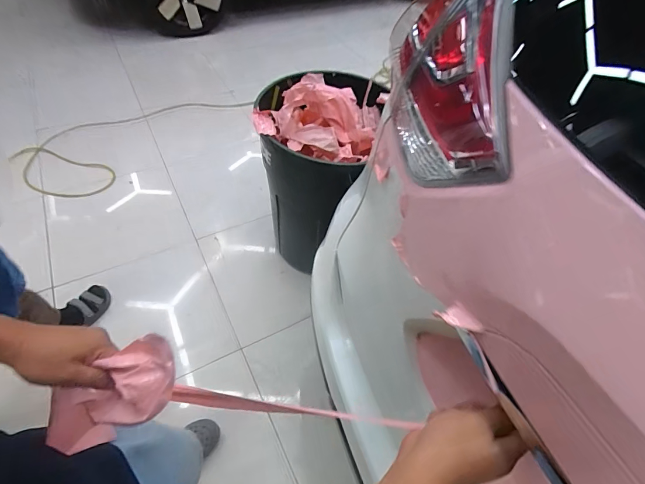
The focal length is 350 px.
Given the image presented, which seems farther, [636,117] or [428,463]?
[636,117]

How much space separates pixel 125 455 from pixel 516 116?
0.740 m

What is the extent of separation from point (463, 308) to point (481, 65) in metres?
0.248

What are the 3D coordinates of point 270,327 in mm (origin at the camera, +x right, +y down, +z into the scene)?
(-245, 404, 1647)

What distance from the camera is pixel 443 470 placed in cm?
29.2

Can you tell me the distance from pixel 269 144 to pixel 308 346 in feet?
2.432

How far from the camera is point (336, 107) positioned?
1.080 metres

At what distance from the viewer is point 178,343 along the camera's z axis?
140.3cm

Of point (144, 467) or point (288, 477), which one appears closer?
point (144, 467)

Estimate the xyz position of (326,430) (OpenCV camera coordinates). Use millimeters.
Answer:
(15, 637, 1173)

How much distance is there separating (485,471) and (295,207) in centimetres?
109.8

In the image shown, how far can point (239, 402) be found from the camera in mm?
399

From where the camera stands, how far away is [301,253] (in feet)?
4.935

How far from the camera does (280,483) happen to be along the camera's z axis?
1048 millimetres

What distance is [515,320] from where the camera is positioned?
27.7 centimetres

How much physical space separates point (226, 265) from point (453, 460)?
1.533 metres

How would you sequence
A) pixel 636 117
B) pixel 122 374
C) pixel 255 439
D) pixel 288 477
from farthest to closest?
pixel 255 439 > pixel 288 477 > pixel 636 117 > pixel 122 374

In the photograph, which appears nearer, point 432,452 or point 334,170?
point 432,452

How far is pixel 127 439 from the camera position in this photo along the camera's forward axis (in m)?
0.536

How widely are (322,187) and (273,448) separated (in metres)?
0.881

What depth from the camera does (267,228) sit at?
5.584 ft

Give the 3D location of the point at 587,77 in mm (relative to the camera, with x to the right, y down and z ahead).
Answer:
(375, -233, 491)

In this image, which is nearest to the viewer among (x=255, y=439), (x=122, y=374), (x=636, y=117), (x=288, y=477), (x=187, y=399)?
(x=122, y=374)
